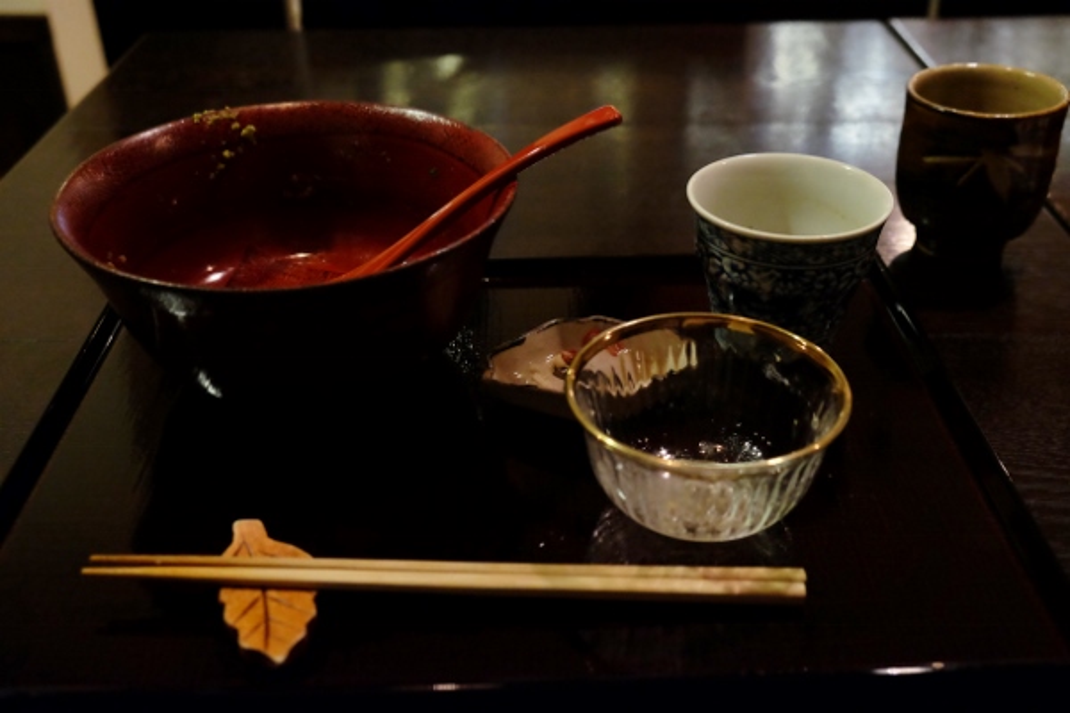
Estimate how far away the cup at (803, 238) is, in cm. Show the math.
Endpoints: (687, 199), (893, 199)
Actual size: about 8.8 cm
Apparent size = 893 - 687 = 206 px
Focal length: about 1070 px
Distance from the camera = focal length * actual size / apparent size = 1070 * 8.8 / 206 = 45.7 cm
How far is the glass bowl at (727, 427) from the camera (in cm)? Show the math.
Endpoints: (568, 404), (853, 404)
Actual size: about 9.7 cm
Apparent size = 853 - 568 = 285 px
Distance from the camera = focal length * actual size / apparent size = 1070 * 9.7 / 285 = 36.4 cm
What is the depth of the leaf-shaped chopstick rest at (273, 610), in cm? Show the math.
Endpoints: (261, 521), (261, 654)
Actual size: about 4.1 cm
Apparent size = 654 - 521 = 133 px
Distance from the camera = focal length * actual size / apparent size = 1070 * 4.1 / 133 = 33.0 cm
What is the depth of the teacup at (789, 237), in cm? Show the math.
Endpoints: (688, 201), (894, 201)
Actual size: about 8.8 cm
Apparent size = 894 - 688 = 206 px
Distance from the camera = focal length * actual size / apparent size = 1070 * 8.8 / 206 = 45.7 cm
